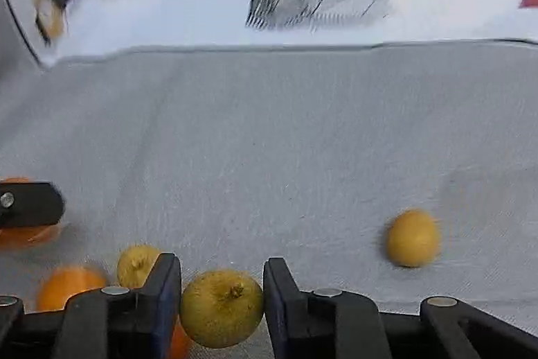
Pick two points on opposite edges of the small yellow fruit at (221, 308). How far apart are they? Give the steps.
Actual span ~ 2.1 cm
Edges: (221, 269), (221, 347)
Apparent span = 347 - 269 = 78 px
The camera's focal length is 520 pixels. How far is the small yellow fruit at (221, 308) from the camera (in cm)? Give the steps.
Depth = focal length * actual span / apparent span = 520 * 2.1 / 78 = 14.0 cm
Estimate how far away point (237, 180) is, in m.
0.304
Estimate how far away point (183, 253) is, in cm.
27.4
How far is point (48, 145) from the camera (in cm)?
35.9
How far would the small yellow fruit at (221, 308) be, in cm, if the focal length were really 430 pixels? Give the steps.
Depth = focal length * actual span / apparent span = 430 * 2.1 / 78 = 11.6 cm
